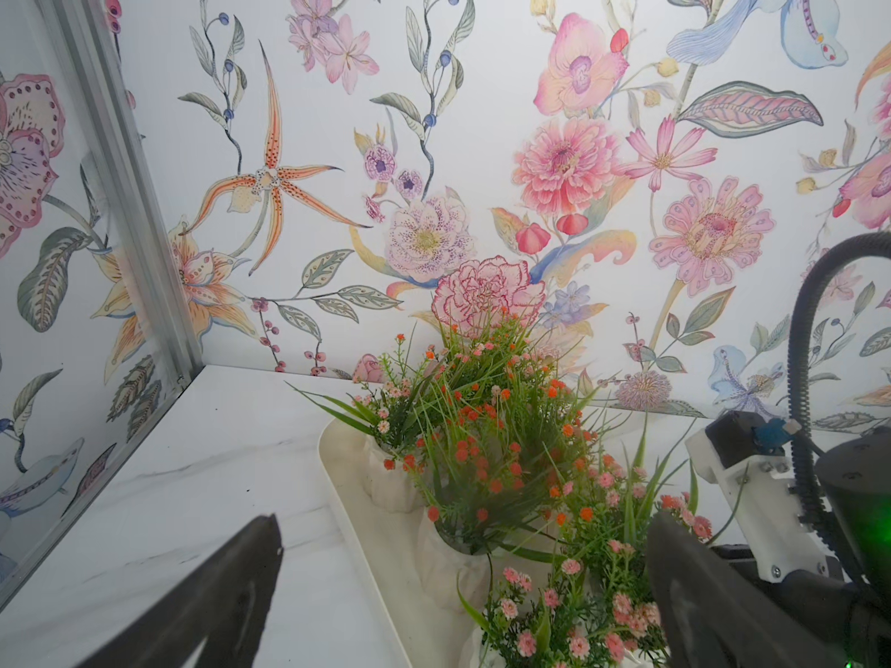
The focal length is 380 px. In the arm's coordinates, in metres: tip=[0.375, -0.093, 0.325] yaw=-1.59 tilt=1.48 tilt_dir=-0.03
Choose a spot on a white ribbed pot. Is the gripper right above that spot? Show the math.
White ribbed pot: pixel (392, 492)
Where the gripper would land: below the picture
Gap right in the picture ≈ -0.036 m
Gap up in the picture ≈ 0.200 m
Picture right, in the arm's axes = (cos(yaw), sin(yaw)) = (cos(-1.59), sin(-1.59)) = (-0.019, -1.000)
Picture up, in the arm's axes = (-sin(yaw), cos(yaw)) = (1.000, -0.019)
Move = gap right · picture right + gap up · picture up = -0.036 · (-0.019, -1.000) + 0.200 · (1.000, -0.019) = (0.201, 0.032) m
New position = tip + move = (0.375, -0.093) + (0.201, 0.032) = (0.576, -0.061) m
Distance to move = √(0.201² + 0.032²) = 0.204 m
Lined up (within 0.02 m)? 0.204 ≥ 0.02, so no
